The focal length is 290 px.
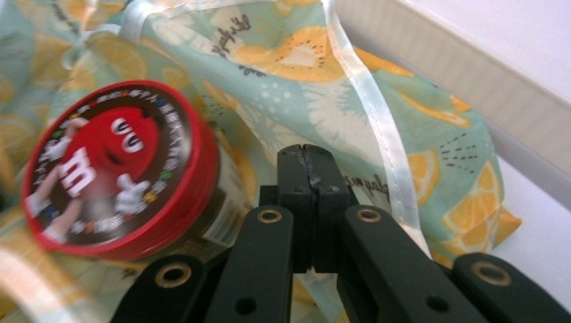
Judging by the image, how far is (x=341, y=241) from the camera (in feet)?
0.246

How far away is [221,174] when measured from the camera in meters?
0.108

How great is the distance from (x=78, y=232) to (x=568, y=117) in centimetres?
18.8

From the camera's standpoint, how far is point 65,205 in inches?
3.54

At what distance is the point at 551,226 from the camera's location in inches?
5.24

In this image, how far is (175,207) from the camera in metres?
0.087

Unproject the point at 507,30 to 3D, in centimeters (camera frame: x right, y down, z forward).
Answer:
(13.6, -8.0, 17.8)

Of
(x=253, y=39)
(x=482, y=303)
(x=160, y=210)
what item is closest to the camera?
(x=482, y=303)

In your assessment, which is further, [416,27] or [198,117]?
[416,27]

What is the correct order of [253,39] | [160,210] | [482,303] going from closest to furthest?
[482,303]
[160,210]
[253,39]

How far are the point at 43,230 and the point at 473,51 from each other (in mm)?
186

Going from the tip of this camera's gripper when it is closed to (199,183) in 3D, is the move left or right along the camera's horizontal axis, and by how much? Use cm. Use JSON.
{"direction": "left", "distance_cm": 3.6}

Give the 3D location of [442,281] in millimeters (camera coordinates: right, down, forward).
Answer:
(28, 22, 52)

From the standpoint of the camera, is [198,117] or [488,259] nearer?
[488,259]

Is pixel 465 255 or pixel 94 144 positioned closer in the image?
pixel 465 255

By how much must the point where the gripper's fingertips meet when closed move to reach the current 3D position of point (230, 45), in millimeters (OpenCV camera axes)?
(-37, -68, 41)

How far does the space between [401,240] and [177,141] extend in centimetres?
7.1

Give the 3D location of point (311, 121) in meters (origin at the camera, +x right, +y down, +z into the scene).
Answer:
(0.009, -0.014, 0.101)

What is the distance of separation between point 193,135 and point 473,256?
0.082 m

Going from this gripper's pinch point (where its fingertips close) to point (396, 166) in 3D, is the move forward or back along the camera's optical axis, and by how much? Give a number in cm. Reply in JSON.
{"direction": "back", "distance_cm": 2.2}

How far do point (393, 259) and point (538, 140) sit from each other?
0.430 ft

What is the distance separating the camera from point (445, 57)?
153 mm

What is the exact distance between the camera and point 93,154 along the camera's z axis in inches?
3.73

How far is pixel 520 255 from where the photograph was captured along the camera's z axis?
0.130 metres

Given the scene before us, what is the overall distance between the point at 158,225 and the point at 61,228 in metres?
0.031

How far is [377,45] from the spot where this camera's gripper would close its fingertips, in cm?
12.3

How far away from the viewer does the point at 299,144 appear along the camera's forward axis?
0.357ft
